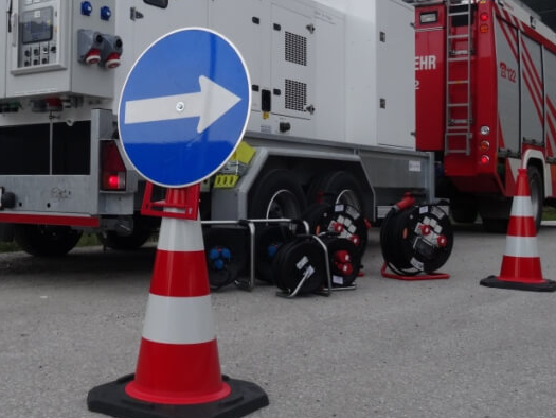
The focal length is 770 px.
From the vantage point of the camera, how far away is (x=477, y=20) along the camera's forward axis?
39.8 feet

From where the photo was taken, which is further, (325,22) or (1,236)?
(325,22)

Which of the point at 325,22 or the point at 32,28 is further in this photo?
the point at 325,22

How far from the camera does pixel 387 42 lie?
33.5 feet

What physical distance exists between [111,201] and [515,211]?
3.90m

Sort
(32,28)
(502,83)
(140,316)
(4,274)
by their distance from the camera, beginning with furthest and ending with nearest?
(502,83), (4,274), (32,28), (140,316)

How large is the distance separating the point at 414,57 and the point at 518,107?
2883 millimetres

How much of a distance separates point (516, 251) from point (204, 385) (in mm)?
4816

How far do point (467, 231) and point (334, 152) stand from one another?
24.3 ft

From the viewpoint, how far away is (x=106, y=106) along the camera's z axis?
665 centimetres

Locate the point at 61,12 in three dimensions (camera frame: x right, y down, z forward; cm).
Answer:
(-182, -166, 628)

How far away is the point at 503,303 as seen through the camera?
6.50m

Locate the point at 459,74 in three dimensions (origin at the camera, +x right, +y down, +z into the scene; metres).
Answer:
(2.79, -2.09, 12.24)

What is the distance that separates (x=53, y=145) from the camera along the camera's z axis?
6913mm

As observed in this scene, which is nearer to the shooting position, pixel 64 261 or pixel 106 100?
pixel 106 100

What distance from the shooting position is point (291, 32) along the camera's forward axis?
8.89 m

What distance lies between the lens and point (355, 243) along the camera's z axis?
7.19 meters

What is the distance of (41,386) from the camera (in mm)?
3589

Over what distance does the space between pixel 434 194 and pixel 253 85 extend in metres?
4.67

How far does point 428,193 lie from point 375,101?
1.87 m

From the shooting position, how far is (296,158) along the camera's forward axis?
8.02 m

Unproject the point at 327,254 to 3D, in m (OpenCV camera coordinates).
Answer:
(0.41, 0.37, 6.66)

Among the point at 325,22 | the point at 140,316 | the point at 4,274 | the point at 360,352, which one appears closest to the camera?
the point at 360,352
